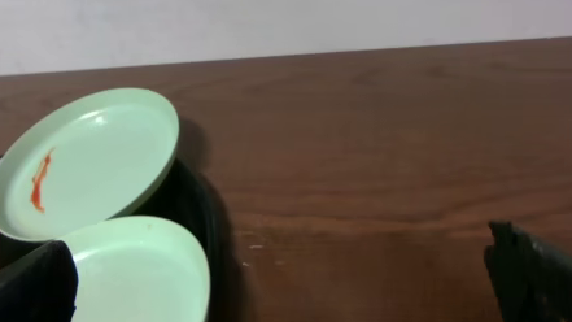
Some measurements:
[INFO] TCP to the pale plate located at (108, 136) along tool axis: 30.4 cm.
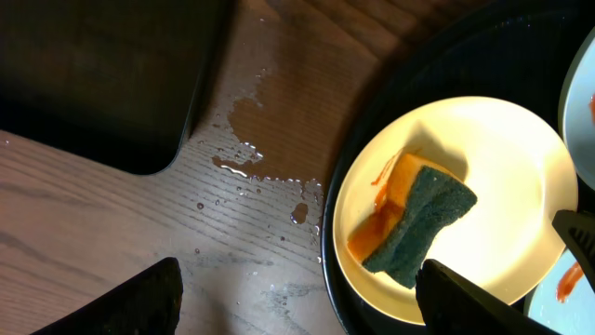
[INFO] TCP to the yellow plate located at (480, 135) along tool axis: 14.2 cm.
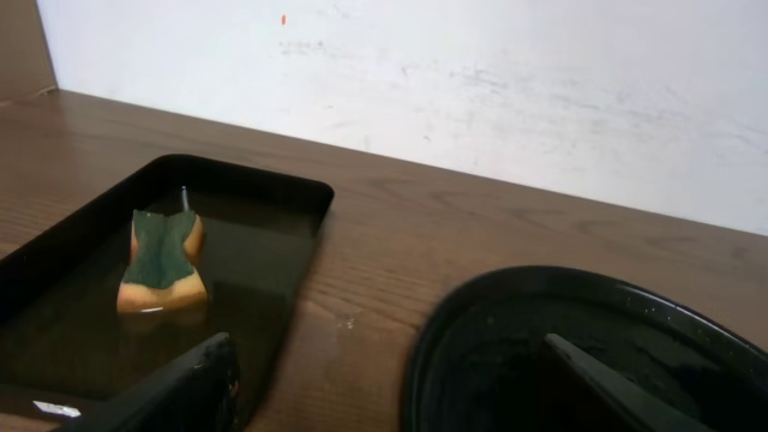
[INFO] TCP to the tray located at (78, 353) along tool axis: 11.0 cm.
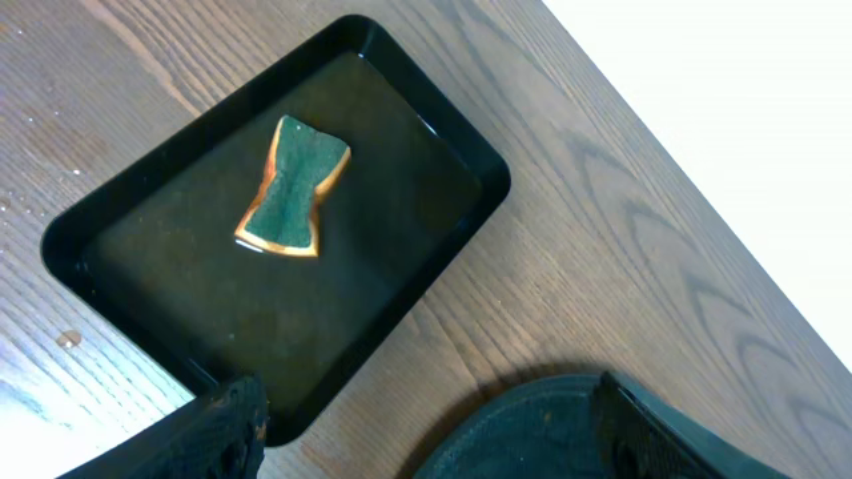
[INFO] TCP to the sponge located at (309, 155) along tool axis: 22.9 cm.
